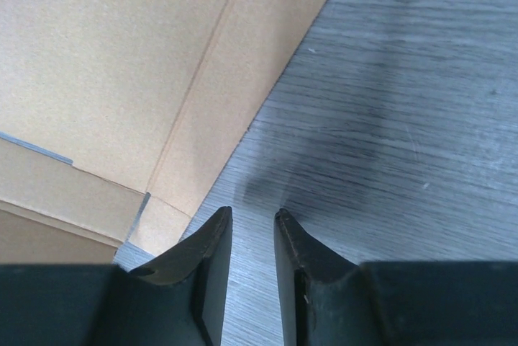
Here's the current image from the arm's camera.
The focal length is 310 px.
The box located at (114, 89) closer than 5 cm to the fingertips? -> Nope
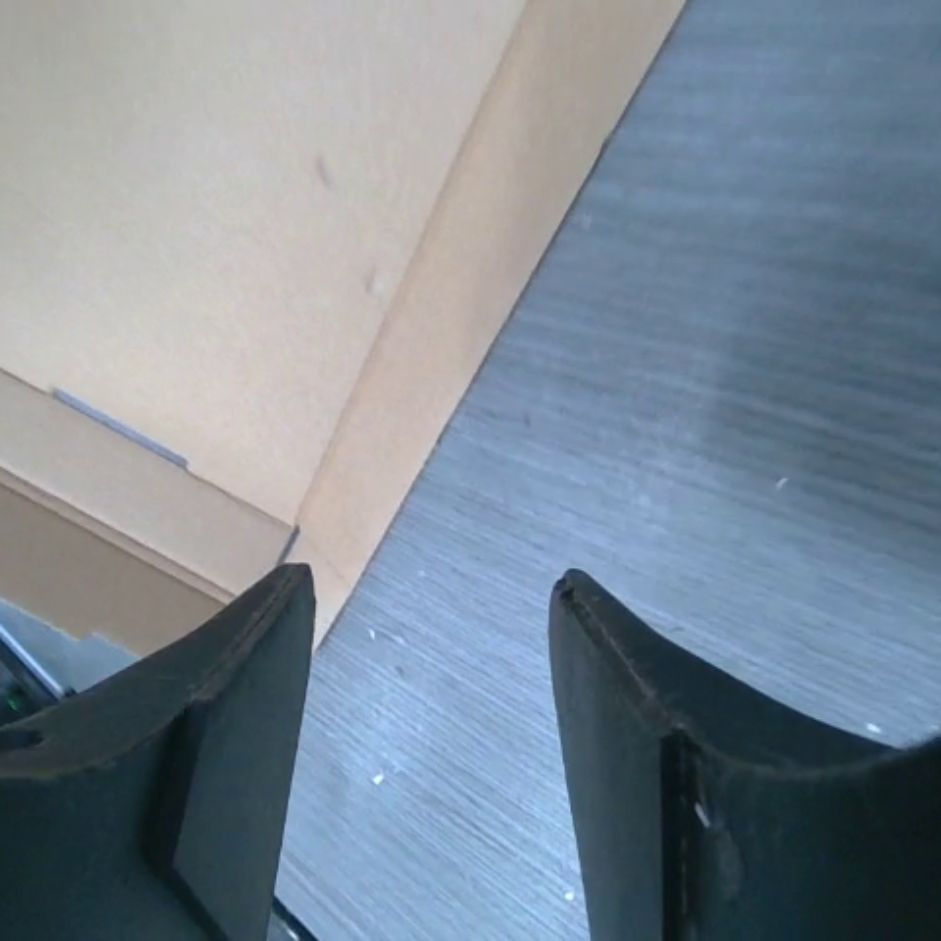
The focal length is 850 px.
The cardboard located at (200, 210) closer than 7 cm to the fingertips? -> Nope
